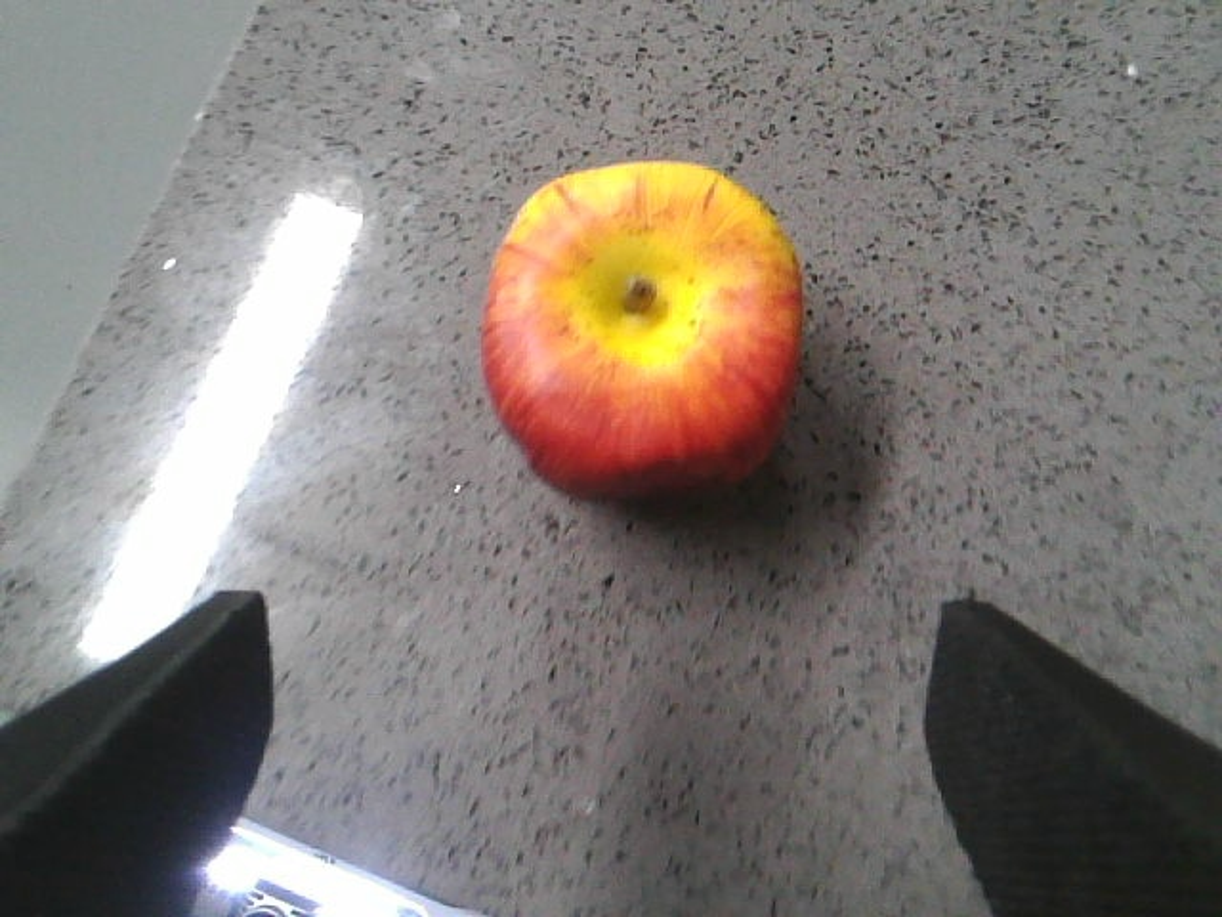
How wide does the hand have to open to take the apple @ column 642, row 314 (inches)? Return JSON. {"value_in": 2.3}
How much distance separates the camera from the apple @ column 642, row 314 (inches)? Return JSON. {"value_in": 6.9}
